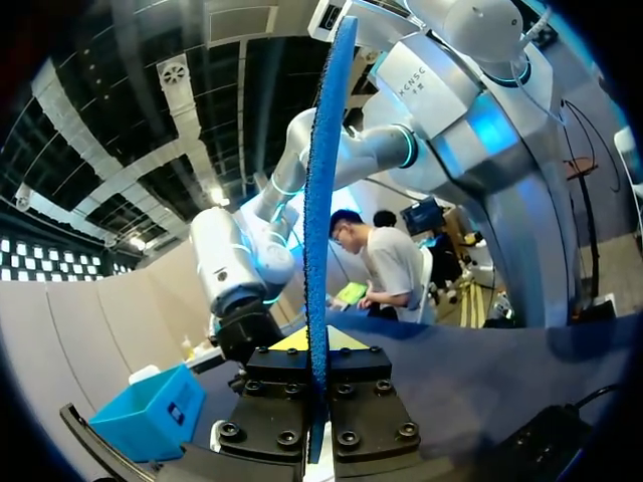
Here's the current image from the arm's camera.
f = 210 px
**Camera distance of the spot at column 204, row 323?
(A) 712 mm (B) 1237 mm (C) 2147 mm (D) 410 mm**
C

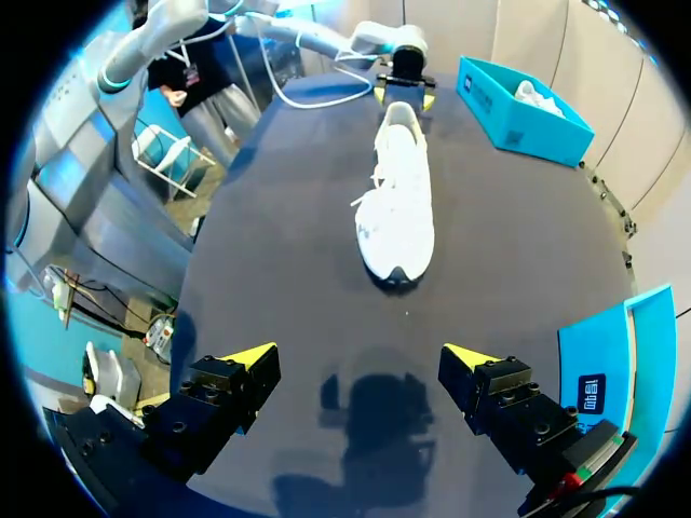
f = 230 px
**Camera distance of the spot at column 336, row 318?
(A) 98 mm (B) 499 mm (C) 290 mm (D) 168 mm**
C

